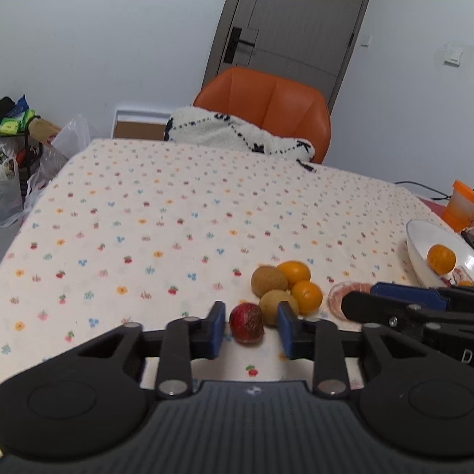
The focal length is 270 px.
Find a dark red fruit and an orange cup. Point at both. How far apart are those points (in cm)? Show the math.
Dark red fruit: at (246, 319), depth ~ 16.2 cm
Orange cup: at (465, 204), depth ~ 47.1 cm
Offset across the image ~ 50.1 cm
Depth offset = 47.1 - 16.2 = 30.9 cm
Straight-line distance = sqrt(offset across the image**2 + depth offset**2) = sqrt(50.1**2 + 30.9**2) = 58.9 cm
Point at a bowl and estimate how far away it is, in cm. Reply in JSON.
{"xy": [424, 234], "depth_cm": 34.7}
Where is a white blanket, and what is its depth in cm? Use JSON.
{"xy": [195, 125], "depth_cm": 75.4}
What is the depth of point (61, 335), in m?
0.13
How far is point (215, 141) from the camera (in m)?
0.77
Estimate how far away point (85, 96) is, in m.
1.20
